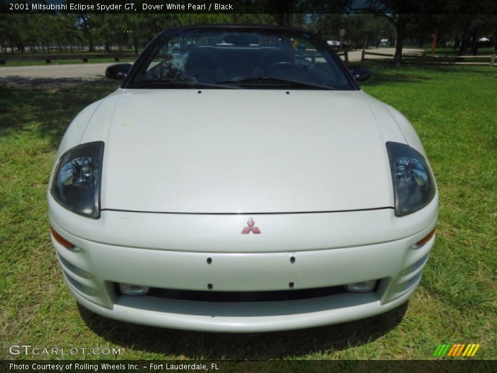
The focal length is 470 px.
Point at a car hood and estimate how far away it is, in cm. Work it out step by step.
Position in the image: (241, 151)
Endpoints: (82, 139), (385, 154)
Apparent size = sqrt((385 - 82)^2 + (154 - 139)^2) = 303 px
Physical size ≈ 137.8 cm
Distance = focal length * physical size / apparent size = 470 * 137.8 / 303 = 213.7 cm
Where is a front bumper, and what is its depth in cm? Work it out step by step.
Position in the image: (241, 270)
Endpoints: (64, 270), (422, 267)
Apparent size = sqrt((422 - 64)^2 + (270 - 267)^2) = 358 px
Physical size ≈ 142.6 cm
Distance = focal length * physical size / apparent size = 470 * 142.6 / 358 = 187.2 cm
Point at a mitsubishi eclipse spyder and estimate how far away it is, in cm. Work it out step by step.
Position in the image: (240, 189)
Endpoints: (50, 183), (435, 193)
Apparent size = sqrt((435 - 50)^2 + (193 - 183)^2) = 385 px
Physical size ≈ 164.2 cm
Distance = focal length * physical size / apparent size = 470 * 164.2 / 385 = 200.5 cm
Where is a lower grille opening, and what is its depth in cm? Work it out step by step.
Position in the image: (245, 294)
Endpoints: (118, 289), (345, 291)
Apparent size = sqrt((345 - 118)^2 + (291 - 289)^2) = 227 px
Physical size ≈ 95.7 cm
Distance = focal length * physical size / apparent size = 470 * 95.7 / 227 = 198.1 cm
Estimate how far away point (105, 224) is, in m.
1.854
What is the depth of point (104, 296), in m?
1.941
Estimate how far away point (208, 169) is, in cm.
200.8
